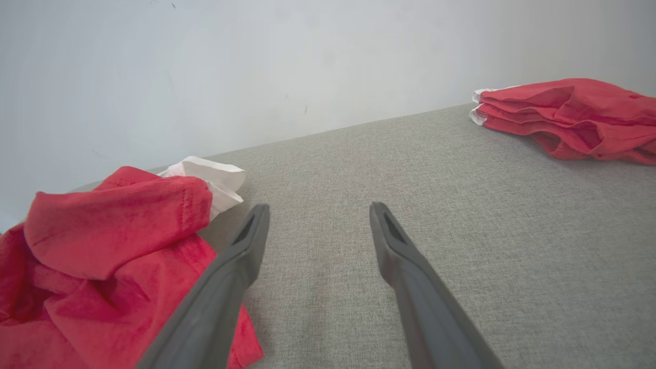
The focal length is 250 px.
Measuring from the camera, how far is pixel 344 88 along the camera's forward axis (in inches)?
20.33

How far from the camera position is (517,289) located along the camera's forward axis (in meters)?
0.143

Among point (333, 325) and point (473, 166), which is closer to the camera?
point (333, 325)

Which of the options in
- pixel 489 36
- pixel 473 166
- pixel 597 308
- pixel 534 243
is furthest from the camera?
pixel 489 36

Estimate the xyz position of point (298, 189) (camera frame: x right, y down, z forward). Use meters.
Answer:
(-0.033, -0.015, 0.264)

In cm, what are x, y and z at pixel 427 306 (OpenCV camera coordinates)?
(2.6, 2.7, 6.6)

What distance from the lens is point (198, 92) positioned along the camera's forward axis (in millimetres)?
540

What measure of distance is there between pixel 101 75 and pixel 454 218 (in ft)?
2.472

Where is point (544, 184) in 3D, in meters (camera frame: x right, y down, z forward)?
(0.173, -0.015, 0.198)

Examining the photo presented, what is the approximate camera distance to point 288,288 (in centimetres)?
17.7

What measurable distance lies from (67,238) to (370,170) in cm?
25.6

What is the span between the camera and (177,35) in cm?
48.0

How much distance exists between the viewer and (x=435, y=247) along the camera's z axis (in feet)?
0.575

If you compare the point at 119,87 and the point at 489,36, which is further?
the point at 119,87

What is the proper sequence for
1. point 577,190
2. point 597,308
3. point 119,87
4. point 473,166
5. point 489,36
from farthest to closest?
point 119,87
point 489,36
point 473,166
point 577,190
point 597,308

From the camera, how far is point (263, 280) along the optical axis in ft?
0.610

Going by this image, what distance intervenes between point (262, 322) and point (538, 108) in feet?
0.939

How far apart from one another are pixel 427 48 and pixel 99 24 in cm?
65.3

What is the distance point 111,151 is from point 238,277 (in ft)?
2.593

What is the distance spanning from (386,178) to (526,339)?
0.162 metres

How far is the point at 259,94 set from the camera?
53.5 cm

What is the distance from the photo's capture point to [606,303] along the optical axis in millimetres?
127
